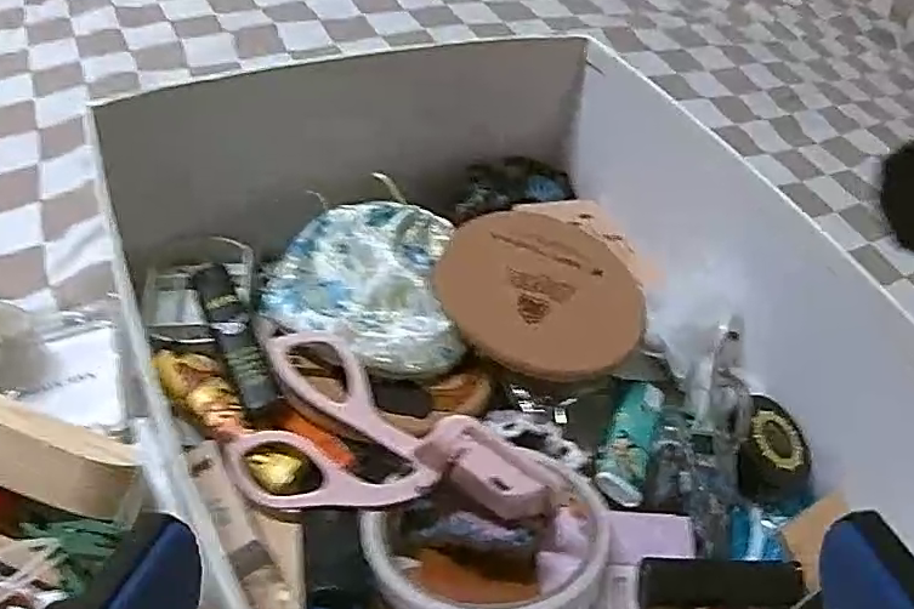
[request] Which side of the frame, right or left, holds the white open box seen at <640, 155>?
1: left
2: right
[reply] 2
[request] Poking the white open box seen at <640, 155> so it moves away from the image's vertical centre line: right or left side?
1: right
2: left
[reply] 2
